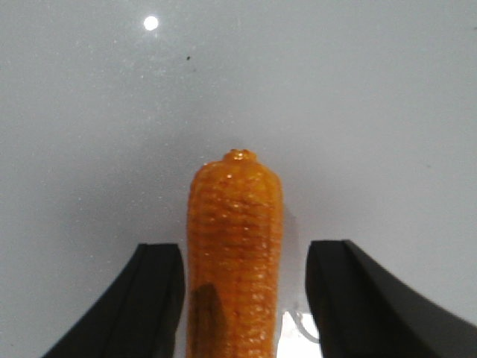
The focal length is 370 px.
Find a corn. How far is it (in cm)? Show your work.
Pixel: (235, 206)
Endpoints: (188, 253), (279, 253)
Size in pixels = 279 - 188 = 91 px
Real size ≈ 3.9 cm
Distance from the camera = focal length × real size / size in pixels = 370 × 3.9 / 91 = 15.9 cm
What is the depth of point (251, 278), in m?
0.150
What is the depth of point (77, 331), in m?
0.077
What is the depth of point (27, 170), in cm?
20.2
